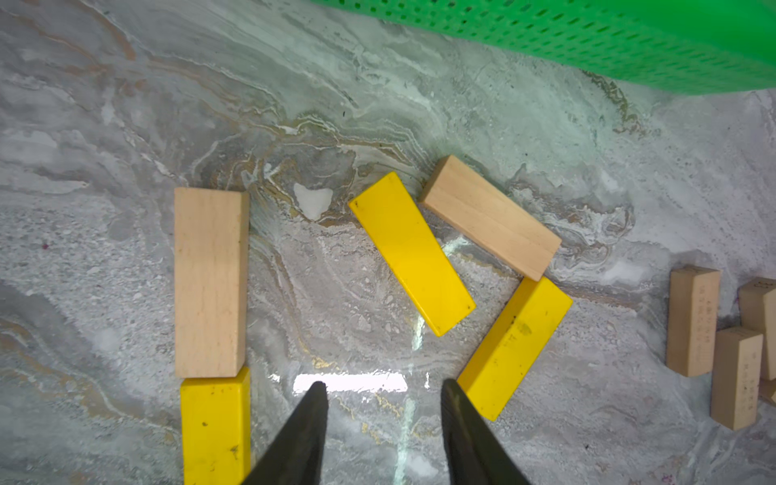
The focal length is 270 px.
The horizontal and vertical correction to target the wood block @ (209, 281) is 86 millimetres left and 10 millimetres up.
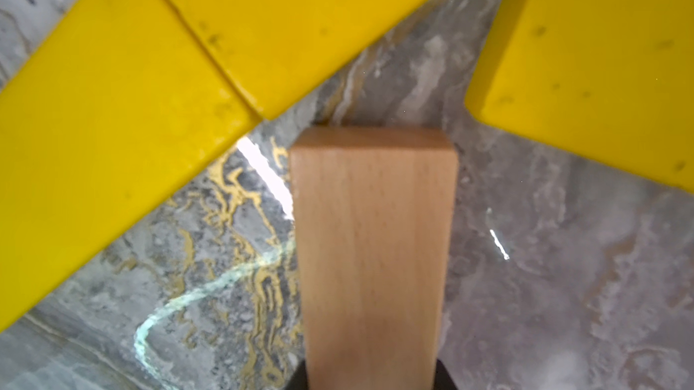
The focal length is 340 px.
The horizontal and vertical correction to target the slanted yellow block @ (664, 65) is 44 millimetres right and 81 millimetres up.
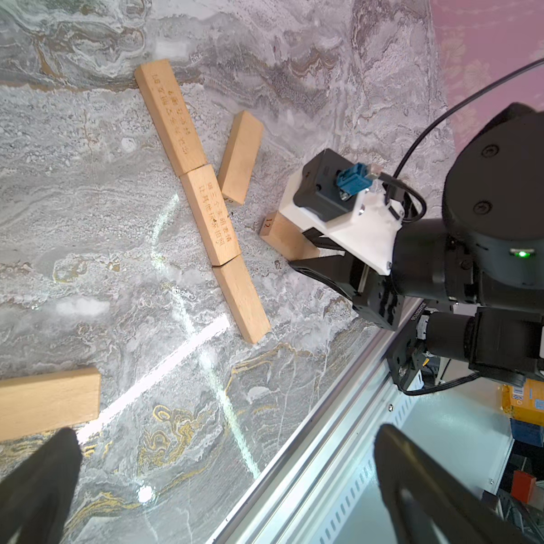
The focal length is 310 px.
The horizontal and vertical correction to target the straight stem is 14 millimetres left and 13 millimetres up.
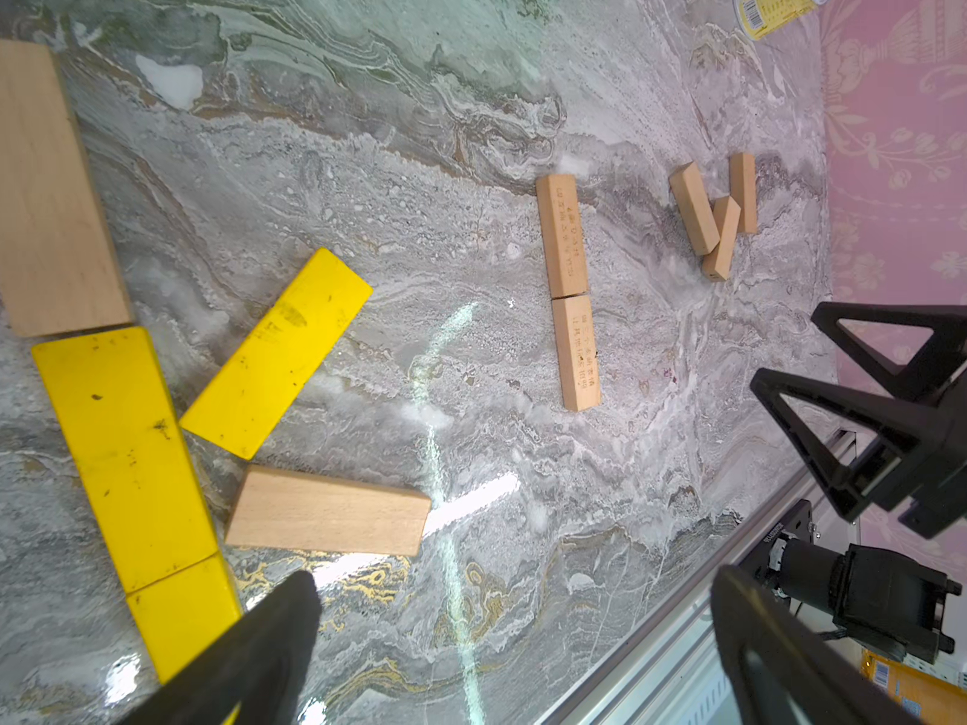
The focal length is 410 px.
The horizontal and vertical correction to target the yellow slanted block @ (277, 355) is 104 millimetres left and 8 millimetres up.
